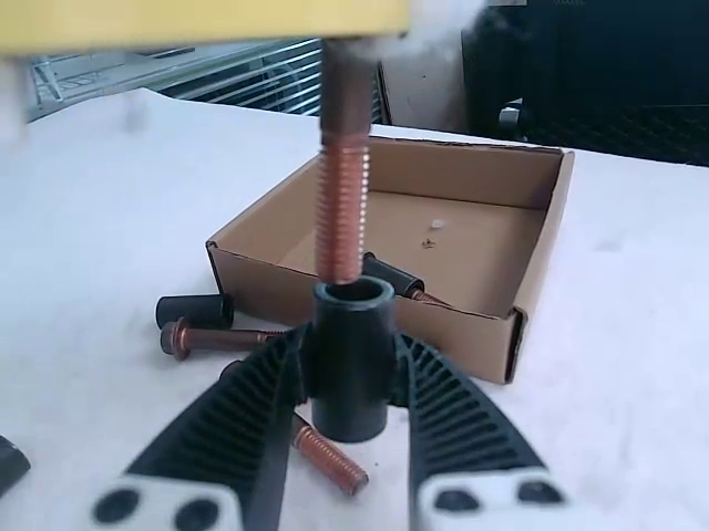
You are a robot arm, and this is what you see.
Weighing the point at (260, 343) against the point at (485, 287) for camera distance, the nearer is the point at (260, 343).
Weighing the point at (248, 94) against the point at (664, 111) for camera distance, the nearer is the point at (664, 111).
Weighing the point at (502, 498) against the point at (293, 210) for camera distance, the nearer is the point at (502, 498).
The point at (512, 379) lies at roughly 8.4 inches from the camera.
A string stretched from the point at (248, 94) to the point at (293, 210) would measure 18.8 inches.
